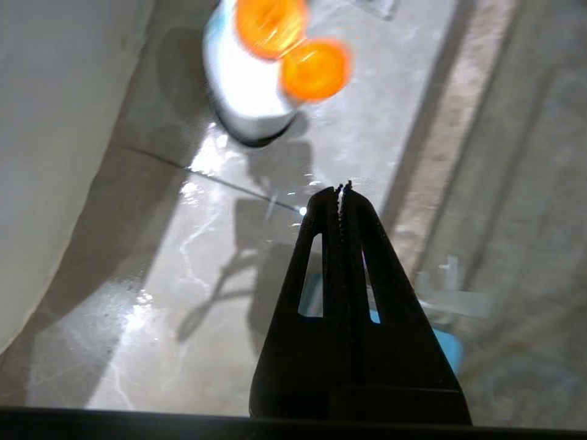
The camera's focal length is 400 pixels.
[request] Depth estimate for the spot at pixel <126, 169>, please.
1: 43cm
2: 84cm
3: 162cm
[reply] 1
[request] Can you tell how far the spot at pixel <148, 132> is from the camera?
1: 70cm
2: 44cm
[reply] 2
[request] From the camera, how far is the spot at pixel <321, 29>?
1: 71cm
2: 28cm
3: 45cm
4: 113cm
[reply] 3
[request] Give me the depth of the spot at pixel <417, 62>.
1: 47cm
2: 177cm
3: 91cm
[reply] 1
[request] What's the as-the-crow-flies distance from the spot at pixel <437, 44> to the spot at pixel <285, 157>?
1: 23cm
2: 15cm
[reply] 1
[request] Distance of the spot at pixel <148, 132> relative to the spot at pixel <417, 62>?
1: 20cm
2: 33cm
[reply] 2
[request] How far does the spot at pixel <285, 157> lie from the point of view of this shot?
1: 29cm
2: 46cm
[reply] 2
